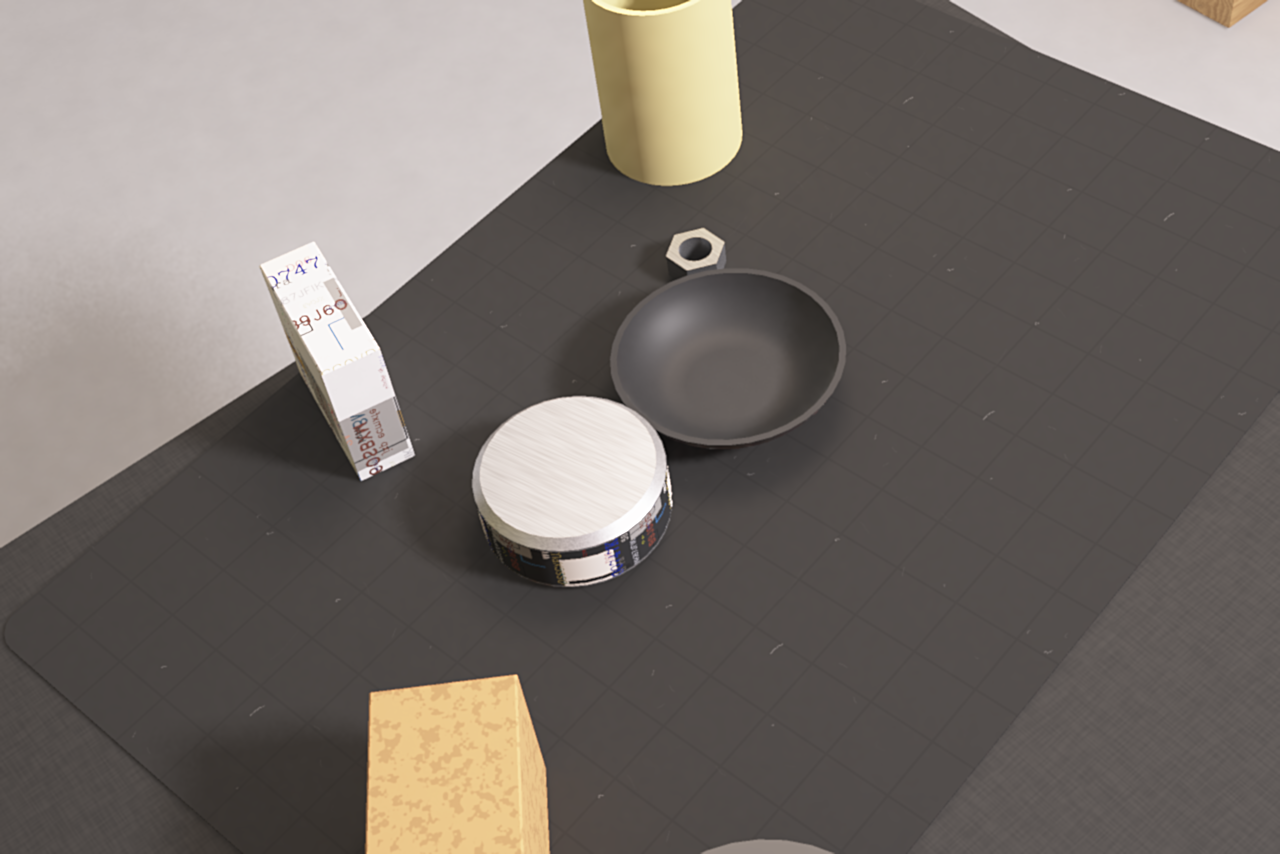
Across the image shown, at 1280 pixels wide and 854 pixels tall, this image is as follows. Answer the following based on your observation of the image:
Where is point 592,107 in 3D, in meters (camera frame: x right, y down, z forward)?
(-0.055, -0.370, 2.078)

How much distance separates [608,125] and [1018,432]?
0.892ft

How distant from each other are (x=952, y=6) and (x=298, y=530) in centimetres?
47.3

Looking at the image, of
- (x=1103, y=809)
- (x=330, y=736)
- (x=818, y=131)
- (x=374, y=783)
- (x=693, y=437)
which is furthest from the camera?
(x=818, y=131)

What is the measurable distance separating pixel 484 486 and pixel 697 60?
0.812ft

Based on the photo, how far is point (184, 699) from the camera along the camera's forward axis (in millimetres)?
763

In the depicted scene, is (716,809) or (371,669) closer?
(716,809)

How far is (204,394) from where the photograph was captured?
185.6 centimetres

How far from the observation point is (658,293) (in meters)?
0.850

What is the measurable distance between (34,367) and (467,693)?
1.382m

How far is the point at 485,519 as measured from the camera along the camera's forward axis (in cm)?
76.9

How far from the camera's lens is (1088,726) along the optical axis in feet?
2.333

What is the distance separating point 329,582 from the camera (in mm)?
794

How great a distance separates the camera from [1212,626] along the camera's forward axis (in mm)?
734

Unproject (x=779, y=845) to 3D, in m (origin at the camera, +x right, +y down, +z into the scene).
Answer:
(0.050, 0.149, 0.639)

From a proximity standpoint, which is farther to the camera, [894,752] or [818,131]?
[818,131]

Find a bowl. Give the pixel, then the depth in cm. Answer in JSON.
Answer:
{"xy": [728, 357], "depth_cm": 84.8}

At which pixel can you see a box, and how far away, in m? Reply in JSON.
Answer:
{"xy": [338, 360], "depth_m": 0.775}

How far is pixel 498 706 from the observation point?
0.659 metres
